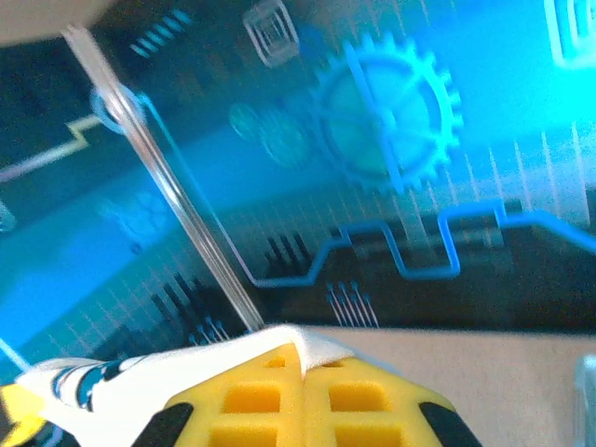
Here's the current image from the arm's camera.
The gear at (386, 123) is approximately 252 millimeters in width.
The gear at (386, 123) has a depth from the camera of 649 millimeters.
